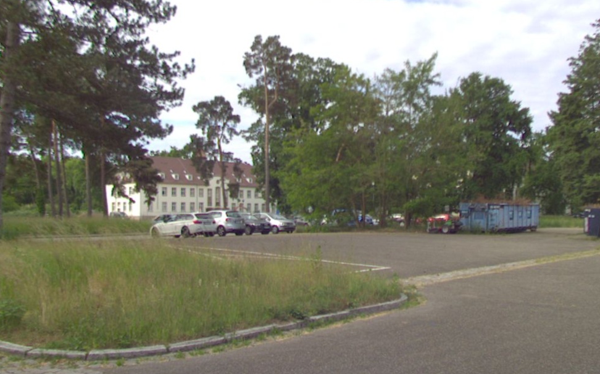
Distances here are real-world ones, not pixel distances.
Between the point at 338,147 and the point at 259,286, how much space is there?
31.0 metres

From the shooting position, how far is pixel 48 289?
31.0 ft

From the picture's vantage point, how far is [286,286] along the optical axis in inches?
395

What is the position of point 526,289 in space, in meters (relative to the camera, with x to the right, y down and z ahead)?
(4.38, 1.92, 11.83)

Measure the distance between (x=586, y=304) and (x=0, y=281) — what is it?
30.3 feet

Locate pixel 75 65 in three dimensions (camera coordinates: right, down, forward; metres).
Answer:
(-7.35, -3.89, 20.32)

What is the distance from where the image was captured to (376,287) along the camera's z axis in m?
10.3

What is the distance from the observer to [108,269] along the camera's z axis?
10.5 meters

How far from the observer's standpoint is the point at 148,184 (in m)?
53.2

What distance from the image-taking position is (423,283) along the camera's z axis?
13.4 meters

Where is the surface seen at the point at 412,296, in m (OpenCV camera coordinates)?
(2.04, 1.93, 11.16)

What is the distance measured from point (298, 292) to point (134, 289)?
93.0 inches

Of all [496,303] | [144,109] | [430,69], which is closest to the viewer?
[496,303]

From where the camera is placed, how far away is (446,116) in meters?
35.8

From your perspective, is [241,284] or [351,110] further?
[351,110]

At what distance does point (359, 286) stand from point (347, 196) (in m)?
26.4

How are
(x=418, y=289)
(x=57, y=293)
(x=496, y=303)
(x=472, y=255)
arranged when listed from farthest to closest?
(x=472, y=255)
(x=418, y=289)
(x=496, y=303)
(x=57, y=293)

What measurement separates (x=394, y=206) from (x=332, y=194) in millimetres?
4052

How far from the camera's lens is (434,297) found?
431 inches

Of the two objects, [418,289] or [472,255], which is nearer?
[418,289]

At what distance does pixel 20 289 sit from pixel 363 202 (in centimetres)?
3076

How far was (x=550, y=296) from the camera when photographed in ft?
34.8
